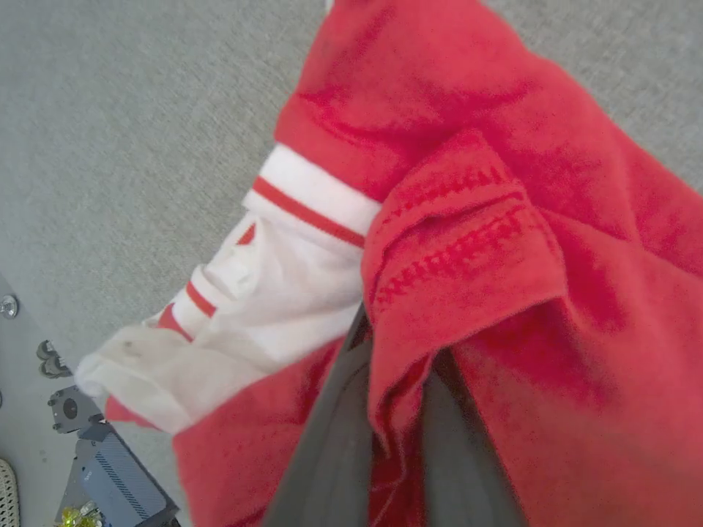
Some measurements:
[request] Let me know whether the spot at pixel [58, 91] is farther from the camera than 20 centimeters. True or false?
[reply] false
[request] Straight-line distance, the spot at pixel [84, 207] to the spot at pixel [154, 26], in centimetres?
[reply] 7.2 centimeters
[request] Not the pixel distance, the real one: how far is the spot at pixel [147, 255] from the spot at pixel [74, 290], in centimetres?
[reply] 4.2 centimeters
[request] So is the spot at pixel [34, 58] further from the camera than 6 centimeters, would you say? True or false?
[reply] true
